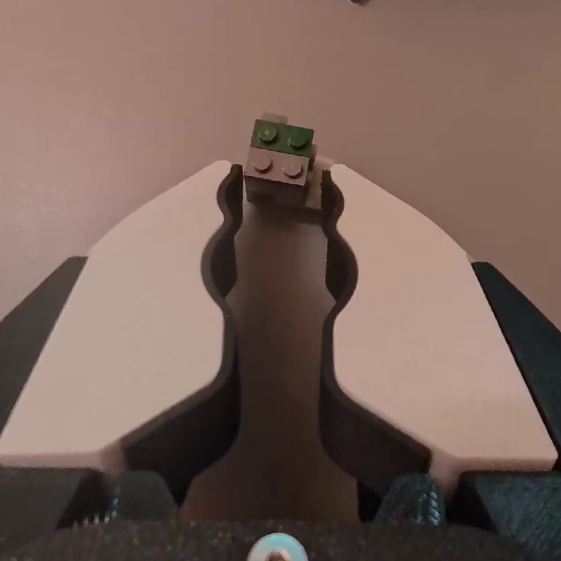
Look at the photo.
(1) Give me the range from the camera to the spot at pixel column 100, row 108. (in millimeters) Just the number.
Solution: 160
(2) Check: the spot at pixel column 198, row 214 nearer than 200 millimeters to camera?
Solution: yes
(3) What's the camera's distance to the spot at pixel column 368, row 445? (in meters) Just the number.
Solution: 0.07
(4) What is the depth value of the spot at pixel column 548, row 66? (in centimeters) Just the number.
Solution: 17
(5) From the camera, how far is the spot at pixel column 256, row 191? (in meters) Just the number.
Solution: 0.14
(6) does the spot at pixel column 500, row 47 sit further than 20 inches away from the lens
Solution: no
